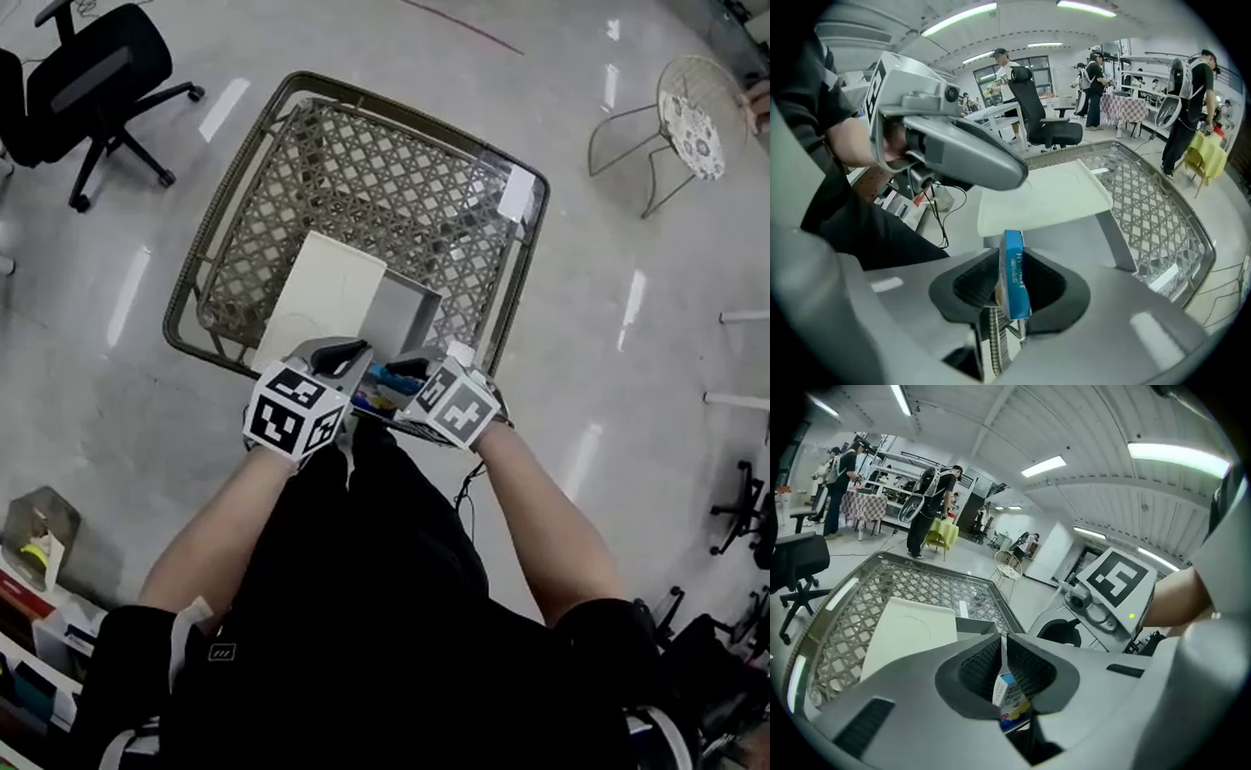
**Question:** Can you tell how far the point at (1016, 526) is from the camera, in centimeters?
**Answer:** 496 cm.

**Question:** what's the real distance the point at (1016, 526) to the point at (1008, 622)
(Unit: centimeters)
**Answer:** 521 cm.

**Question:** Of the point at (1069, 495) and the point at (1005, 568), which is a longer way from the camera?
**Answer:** The point at (1069, 495).

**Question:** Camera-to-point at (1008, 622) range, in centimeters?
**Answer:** 43 cm.

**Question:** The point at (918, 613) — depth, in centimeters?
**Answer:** 18 cm.

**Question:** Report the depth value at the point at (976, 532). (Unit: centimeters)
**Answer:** 431 cm.

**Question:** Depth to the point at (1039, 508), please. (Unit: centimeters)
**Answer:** 388 cm.

